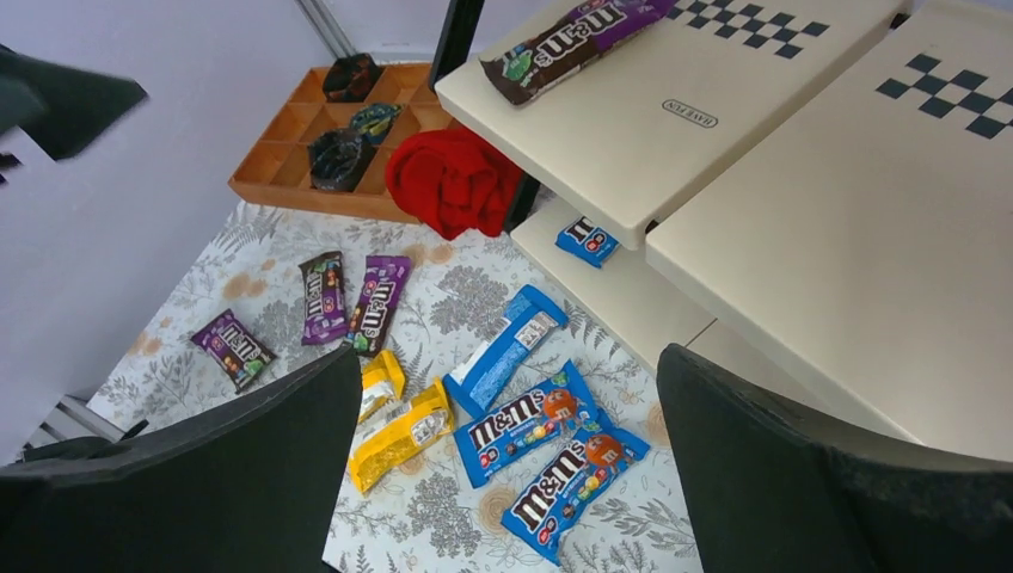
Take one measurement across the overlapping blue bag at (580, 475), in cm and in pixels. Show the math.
Actual size ≈ 12.2 cm
Edges: (528, 542), (618, 428)
Size in the image = √((618 − 528)² + (542 − 428)²) = 145 px
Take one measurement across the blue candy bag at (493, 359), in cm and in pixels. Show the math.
Actual size ≈ 14.0 cm
Edges: (456, 401), (549, 298)
Size in the image = √((549 − 456)² + (401 − 298)²) = 139 px
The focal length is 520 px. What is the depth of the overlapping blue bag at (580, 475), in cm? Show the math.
Distance from the camera = focal length × actual size / size in the image = 520 × 12.2 / 145 = 43.8 cm
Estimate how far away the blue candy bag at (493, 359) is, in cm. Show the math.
Distance from the camera = focal length × actual size / size in the image = 520 × 14.0 / 139 = 52.4 cm
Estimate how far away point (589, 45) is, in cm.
36.6
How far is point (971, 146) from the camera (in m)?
0.255
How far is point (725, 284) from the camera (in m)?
0.254
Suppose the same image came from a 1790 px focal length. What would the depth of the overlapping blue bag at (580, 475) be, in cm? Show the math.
Distance from the camera = focal length × actual size / size in the image = 1790 × 12.2 / 145 = 150.6 cm
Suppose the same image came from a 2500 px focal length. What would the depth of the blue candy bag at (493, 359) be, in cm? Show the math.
Distance from the camera = focal length × actual size / size in the image = 2500 × 14.0 / 139 = 251.8 cm
